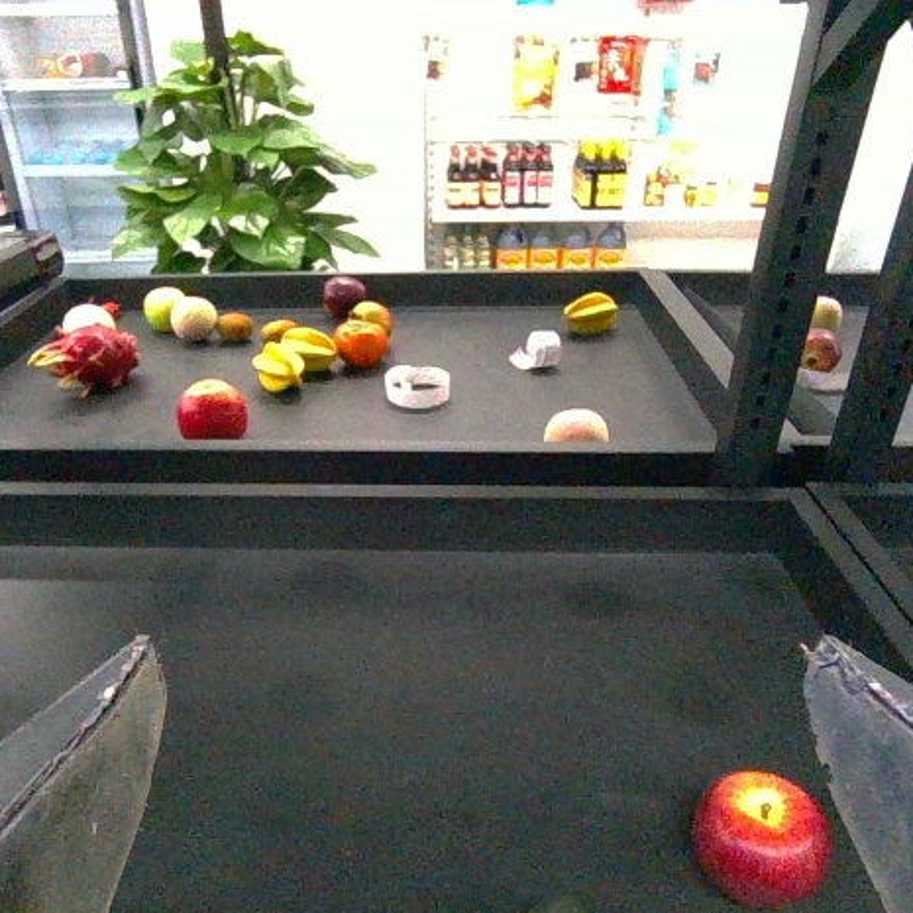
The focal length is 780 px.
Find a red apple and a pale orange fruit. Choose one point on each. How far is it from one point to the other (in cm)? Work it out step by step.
Red apple: pixel (762, 837), depth ≈ 48.4 cm
Pale orange fruit: pixel (576, 425), depth ≈ 98.4 cm
Gap in the image plane ≈ 29.3 cm
Depth gap = 98.4 - 48.4 = 50.0 cm
Distance = sqrt(gap in the image plane^2 + depth gap^2) = sqrt(29.3^2 + 50.0^2) = 58.0 cm
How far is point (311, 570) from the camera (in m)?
0.815
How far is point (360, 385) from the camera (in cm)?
121.4
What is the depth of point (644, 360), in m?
1.284
